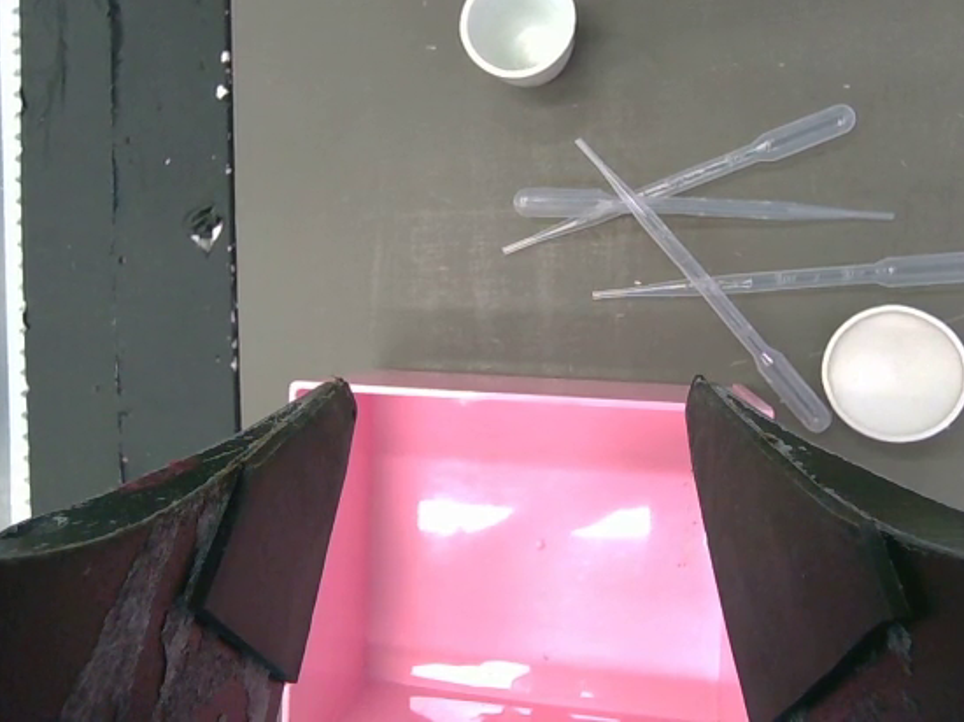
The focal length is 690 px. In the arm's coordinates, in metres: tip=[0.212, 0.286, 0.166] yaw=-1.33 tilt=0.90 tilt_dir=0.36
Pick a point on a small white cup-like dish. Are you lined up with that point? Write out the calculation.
Small white cup-like dish: pixel (519, 13)
Going straight down, the gripper lands at: (576, 360)
Gap right in the picture ≈ -0.023 m
Gap up in the picture ≈ 0.146 m
Picture right, in the arm's axes = (cos(yaw), sin(yaw)) = (cos(-1.33), sin(-1.33)) = (0.238, -0.971)
Picture up, in the arm's axes = (-sin(yaw), cos(yaw)) = (0.971, 0.238)
Move = gap right * picture right + gap up * picture up = -0.023 * (0.238, -0.971) + 0.146 * (0.971, 0.238) = (0.136, 0.057) m
Target = tip + move = (0.212, 0.286) + (0.136, 0.057) = (0.348, 0.343) m
Distance to move = sqrt(0.136^2 + 0.057^2) = 0.147 m
Lined up (within 0.02 m)? 0.147 >= 0.02, so no
